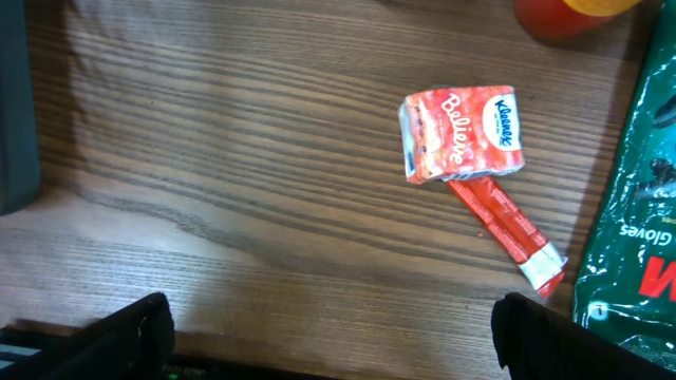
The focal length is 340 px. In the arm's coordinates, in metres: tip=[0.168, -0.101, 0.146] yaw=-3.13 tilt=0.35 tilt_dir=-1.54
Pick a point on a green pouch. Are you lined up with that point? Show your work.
Green pouch: at (625, 286)
Where the gripper would land: (339, 214)
Gap right in the picture ~ 0.207 m
Gap up in the picture ~ -0.049 m
Picture right, in the arm's axes = (cos(yaw), sin(yaw)) = (cos(-3.13), sin(-3.13)) = (-1.000, -0.012)
Picture up, in the arm's axes = (-sin(yaw), cos(yaw)) = (0.012, -1.000)
Move = gap right * picture right + gap up * picture up = 0.207 * (-1.000, -0.012) + (-0.049) * (0.012, -1.000) = (-0.208, 0.047) m
Target = tip + move = (0.168, -0.101) + (-0.208, 0.047) = (-0.040, -0.054) m
Distance to move = sqrt((-0.208)**2 + 0.047**2) = 0.213 m
Lined up (within 0.02 m)? 0.213 >= 0.02, so no
